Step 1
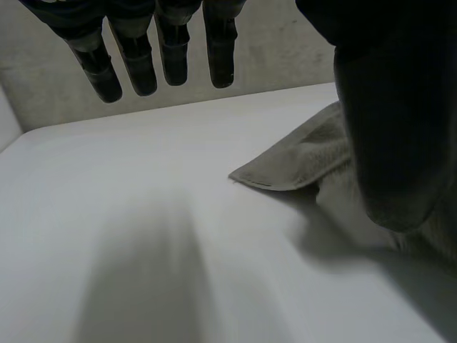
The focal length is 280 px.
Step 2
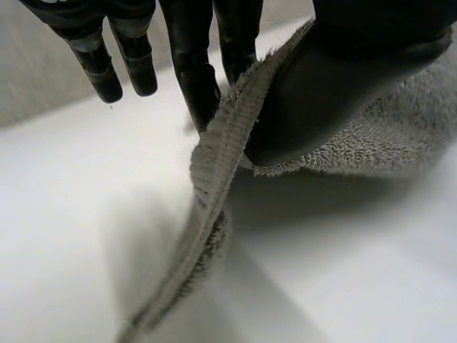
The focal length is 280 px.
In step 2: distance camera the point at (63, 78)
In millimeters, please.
625
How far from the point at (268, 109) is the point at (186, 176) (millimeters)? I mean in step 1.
315
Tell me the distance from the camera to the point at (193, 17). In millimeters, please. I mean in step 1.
653
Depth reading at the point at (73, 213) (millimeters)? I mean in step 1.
354
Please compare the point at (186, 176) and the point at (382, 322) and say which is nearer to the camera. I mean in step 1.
point at (382, 322)
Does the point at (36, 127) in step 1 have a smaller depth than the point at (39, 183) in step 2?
no
